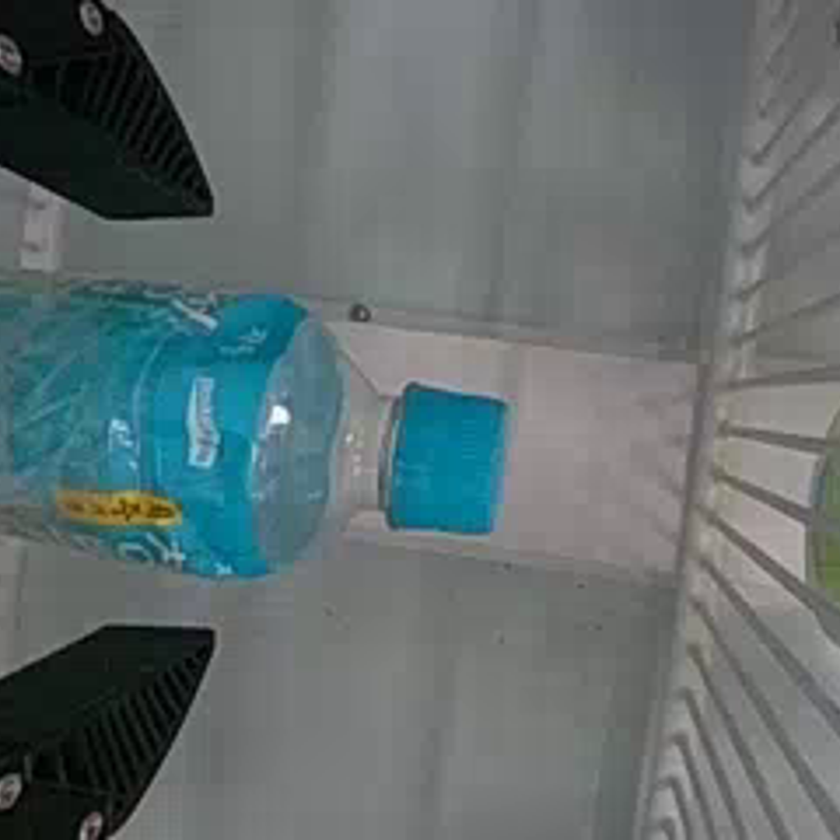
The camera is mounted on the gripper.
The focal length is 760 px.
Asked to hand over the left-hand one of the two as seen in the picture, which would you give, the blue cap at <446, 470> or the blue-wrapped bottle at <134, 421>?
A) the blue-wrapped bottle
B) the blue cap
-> A
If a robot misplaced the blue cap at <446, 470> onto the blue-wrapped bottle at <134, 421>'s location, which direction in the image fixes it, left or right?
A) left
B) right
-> B
